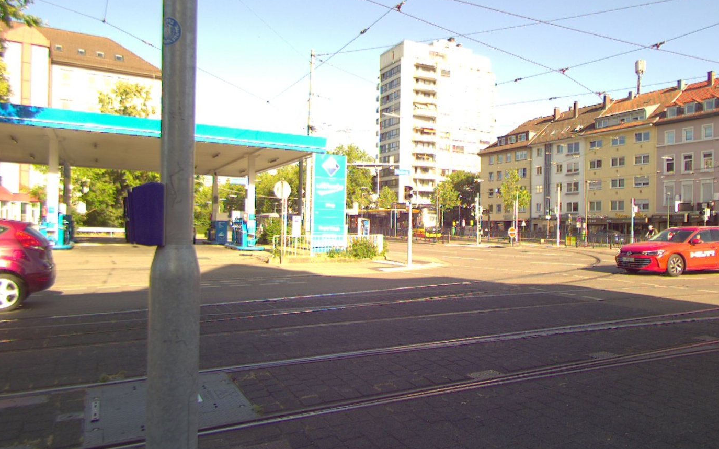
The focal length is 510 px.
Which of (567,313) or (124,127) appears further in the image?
(124,127)

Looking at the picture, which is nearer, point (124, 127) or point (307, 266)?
point (307, 266)

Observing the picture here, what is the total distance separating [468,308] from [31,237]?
22.9ft

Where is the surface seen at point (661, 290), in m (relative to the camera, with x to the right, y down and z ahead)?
(6.36, 1.35, 10.37)

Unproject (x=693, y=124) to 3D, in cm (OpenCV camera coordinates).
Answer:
(3841, -1108, 5637)

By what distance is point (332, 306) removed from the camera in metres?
8.18

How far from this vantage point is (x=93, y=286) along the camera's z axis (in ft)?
39.1

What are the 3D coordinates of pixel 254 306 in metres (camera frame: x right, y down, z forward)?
(-1.65, 1.25, 8.34)

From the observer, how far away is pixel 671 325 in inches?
265

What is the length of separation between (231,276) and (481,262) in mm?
9399

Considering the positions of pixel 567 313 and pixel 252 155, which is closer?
pixel 567 313

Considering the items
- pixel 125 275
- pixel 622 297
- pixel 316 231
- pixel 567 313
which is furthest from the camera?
pixel 316 231

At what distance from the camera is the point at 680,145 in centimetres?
5770

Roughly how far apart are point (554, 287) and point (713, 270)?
803 centimetres

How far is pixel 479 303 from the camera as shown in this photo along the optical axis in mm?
8502

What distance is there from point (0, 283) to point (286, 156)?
2039 cm

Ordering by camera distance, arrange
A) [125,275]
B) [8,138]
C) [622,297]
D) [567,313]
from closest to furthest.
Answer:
[567,313]
[622,297]
[125,275]
[8,138]

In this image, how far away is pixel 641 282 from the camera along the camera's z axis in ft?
39.3

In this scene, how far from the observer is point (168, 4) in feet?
5.28

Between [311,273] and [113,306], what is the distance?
7.16m

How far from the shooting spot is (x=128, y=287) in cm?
1128

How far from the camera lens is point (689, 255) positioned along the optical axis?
14772 mm

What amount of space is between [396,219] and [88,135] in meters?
36.6
